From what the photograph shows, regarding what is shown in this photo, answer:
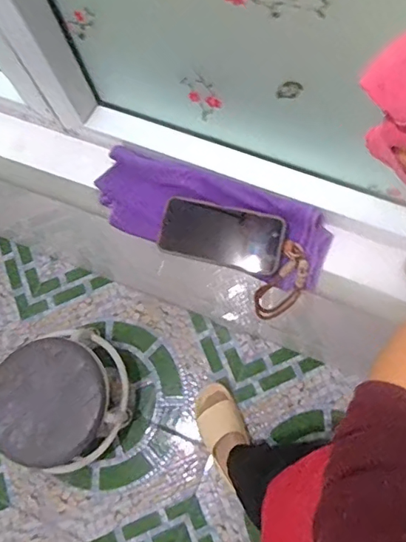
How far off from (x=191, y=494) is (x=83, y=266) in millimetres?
635

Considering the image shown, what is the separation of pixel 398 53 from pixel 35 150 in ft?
1.836

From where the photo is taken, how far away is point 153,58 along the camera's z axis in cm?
57.1

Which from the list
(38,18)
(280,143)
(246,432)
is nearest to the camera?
(38,18)

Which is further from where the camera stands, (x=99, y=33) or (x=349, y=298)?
(x=349, y=298)

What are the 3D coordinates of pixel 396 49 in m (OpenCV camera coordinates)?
(0.147, -0.169, 0.371)

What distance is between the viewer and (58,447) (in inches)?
44.53

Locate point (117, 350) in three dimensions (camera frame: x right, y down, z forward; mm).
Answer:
(-210, 196, 1280)

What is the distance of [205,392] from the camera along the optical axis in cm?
129.5

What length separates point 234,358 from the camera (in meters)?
1.304

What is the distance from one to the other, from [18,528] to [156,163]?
3.283 feet

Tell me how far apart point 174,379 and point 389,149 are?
95.9cm

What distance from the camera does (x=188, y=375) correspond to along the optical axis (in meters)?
1.313

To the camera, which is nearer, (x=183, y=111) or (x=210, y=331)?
(x=183, y=111)

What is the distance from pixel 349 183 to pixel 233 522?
0.908 m

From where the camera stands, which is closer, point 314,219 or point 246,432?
point 314,219

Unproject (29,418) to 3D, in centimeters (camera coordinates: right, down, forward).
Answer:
(-36.8, 31.2, 111.9)

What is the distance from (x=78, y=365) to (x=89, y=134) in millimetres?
559

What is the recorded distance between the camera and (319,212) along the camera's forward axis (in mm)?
656

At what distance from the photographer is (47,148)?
0.759 metres

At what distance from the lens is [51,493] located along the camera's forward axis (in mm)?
1240

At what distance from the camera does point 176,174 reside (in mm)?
686

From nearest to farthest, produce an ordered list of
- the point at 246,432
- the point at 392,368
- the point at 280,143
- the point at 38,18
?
1. the point at 392,368
2. the point at 38,18
3. the point at 280,143
4. the point at 246,432
